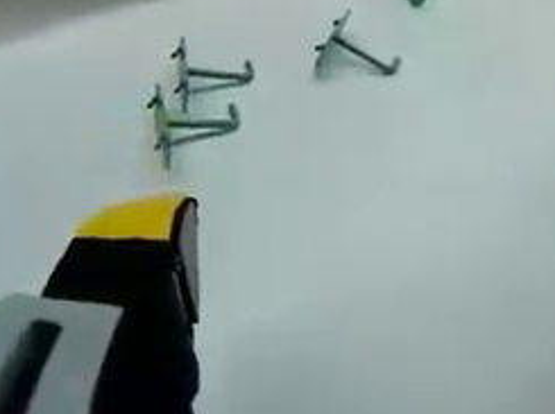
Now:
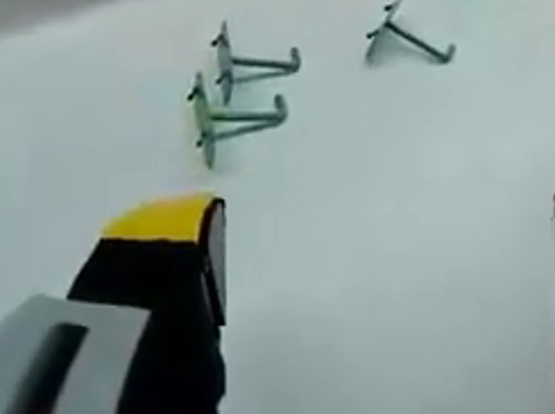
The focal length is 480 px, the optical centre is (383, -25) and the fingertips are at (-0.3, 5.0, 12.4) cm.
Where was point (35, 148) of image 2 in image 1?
[8, 155]
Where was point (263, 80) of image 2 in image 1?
[217, 90]
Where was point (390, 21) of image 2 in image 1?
[338, 35]
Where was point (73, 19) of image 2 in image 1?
[44, 33]
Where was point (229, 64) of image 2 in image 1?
[186, 75]
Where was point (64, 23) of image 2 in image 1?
[36, 38]
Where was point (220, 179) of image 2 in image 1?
[182, 182]
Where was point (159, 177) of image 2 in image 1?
[119, 181]
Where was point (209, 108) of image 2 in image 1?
[167, 116]
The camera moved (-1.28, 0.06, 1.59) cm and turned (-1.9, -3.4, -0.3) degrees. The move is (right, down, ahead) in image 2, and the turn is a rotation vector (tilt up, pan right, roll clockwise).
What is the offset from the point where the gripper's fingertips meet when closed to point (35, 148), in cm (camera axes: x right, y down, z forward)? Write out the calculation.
Same point in image 1: (8, 155)
Lens distortion: too large to triangulate
Depth: about 16.7 cm
Right of the camera: about -16.0 cm
Down from the camera: about 7.9 cm
From the fingertips = (right, down, depth) - fingertips = (-16.0, 7.9, 16.7) - (-0.3, 5.0, 12.4) = (-15.7, 2.9, 4.3) cm
Between the fingers? no
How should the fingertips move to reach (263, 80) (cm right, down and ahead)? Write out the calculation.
Same point in image 1: (217, 90)
Lens distortion: too large to triangulate
Depth: about 22.8 cm
Right of the camera: about -5.9 cm
Down from the camera: about 5.2 cm
From the fingertips = (right, down, depth) - fingertips = (-5.9, 5.2, 22.8) - (-0.3, 5.0, 12.4) = (-5.6, 0.2, 10.4) cm
Between the fingers? no
